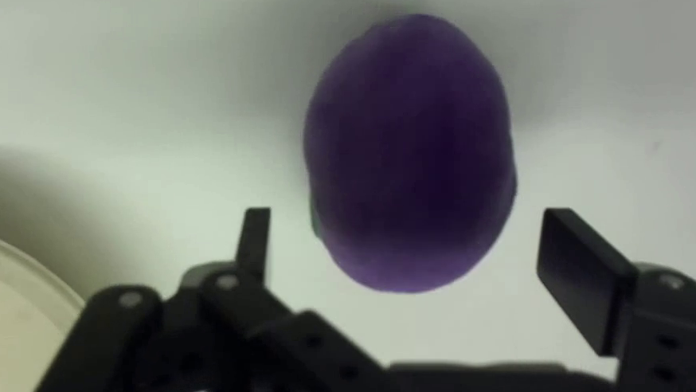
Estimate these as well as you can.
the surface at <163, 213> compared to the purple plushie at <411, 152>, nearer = purple plushie at <411, 152>
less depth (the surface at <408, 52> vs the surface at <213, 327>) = surface at <213, 327>
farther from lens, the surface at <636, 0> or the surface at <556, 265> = surface at <636, 0>
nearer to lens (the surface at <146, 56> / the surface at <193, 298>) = surface at <193, 298>
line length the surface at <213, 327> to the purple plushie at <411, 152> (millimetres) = 70
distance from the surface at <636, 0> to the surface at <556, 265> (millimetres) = 106
